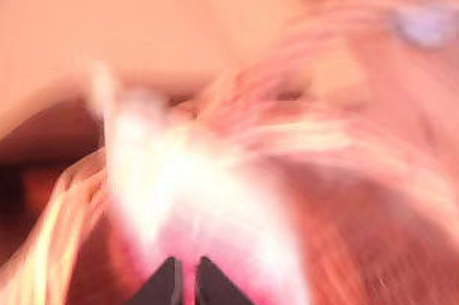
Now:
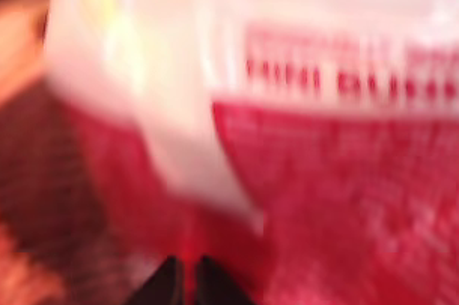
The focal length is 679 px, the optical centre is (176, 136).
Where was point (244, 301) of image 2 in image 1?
on the gripper
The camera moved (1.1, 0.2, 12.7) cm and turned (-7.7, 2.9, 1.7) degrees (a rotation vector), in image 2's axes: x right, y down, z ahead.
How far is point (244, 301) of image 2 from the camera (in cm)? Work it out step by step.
In image 1: it moves with the camera, so can't triangulate
Depth by eye ≈ 10.9 cm
